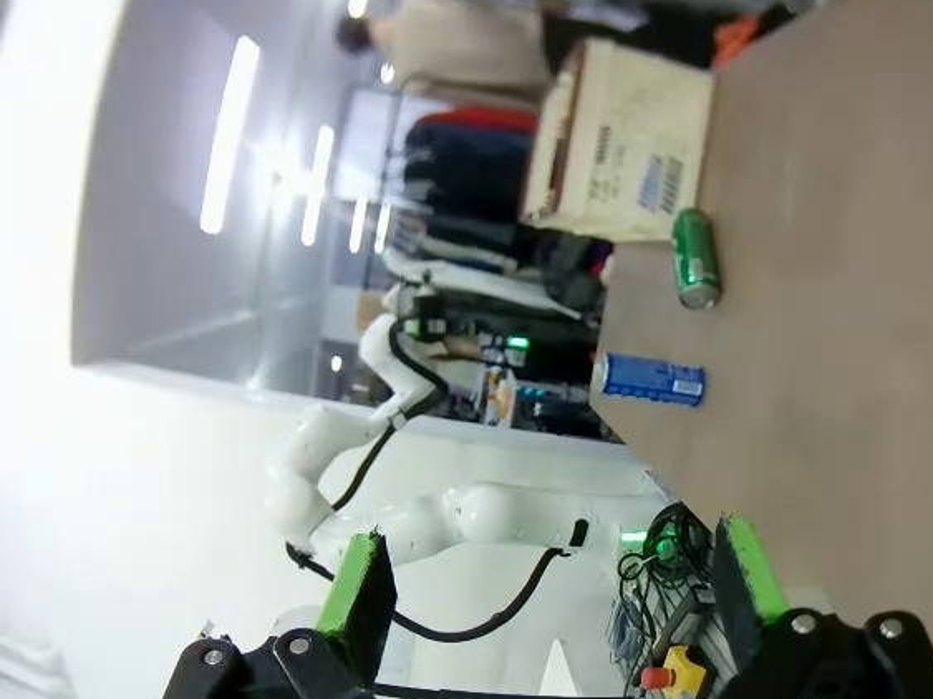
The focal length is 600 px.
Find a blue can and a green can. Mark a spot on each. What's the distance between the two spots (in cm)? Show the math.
Blue can: pixel (620, 375), depth ~ 68.9 cm
Green can: pixel (698, 275), depth ~ 68.7 cm
Difference in the image plane ~ 14.9 cm
Depth difference = 68.9 - 68.7 = 0.2 cm
Straight-line distance = sqrt(difference in the image plane**2 + depth difference**2) = sqrt(14.9**2 + 0.2**2) = 14.9 cm
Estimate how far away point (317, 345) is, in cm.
394.5
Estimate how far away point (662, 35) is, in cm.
183.6
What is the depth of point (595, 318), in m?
2.048
